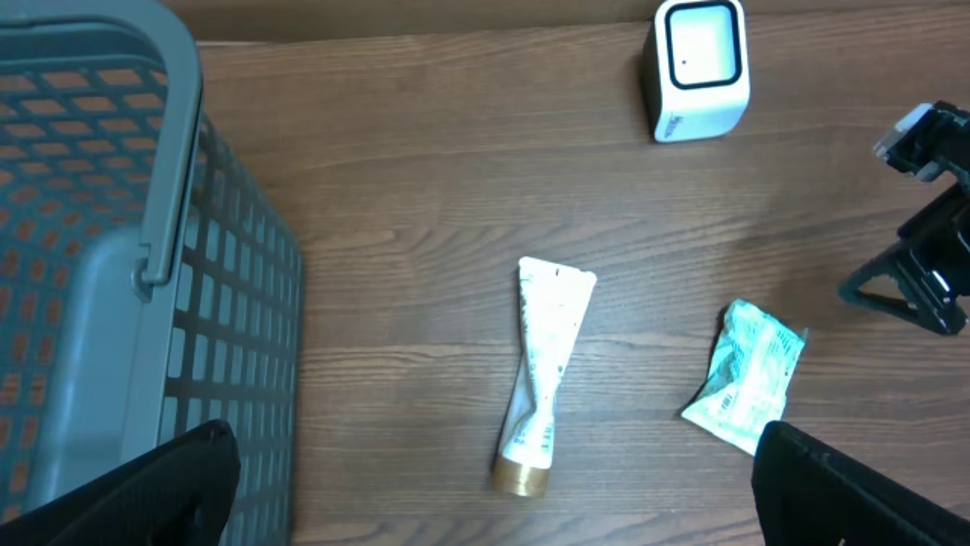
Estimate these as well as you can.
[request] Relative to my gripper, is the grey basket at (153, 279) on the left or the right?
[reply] left
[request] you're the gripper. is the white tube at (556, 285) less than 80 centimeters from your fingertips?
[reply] yep
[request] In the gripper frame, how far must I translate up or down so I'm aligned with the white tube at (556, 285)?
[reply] 14.5 centimeters down
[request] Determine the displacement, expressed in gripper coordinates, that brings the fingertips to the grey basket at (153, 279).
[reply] 15.4 centimeters to the left, 3.0 centimeters down and 13.1 centimeters forward
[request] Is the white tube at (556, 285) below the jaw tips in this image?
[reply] nope
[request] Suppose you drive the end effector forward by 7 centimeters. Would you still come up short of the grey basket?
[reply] yep
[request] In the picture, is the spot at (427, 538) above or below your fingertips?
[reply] below
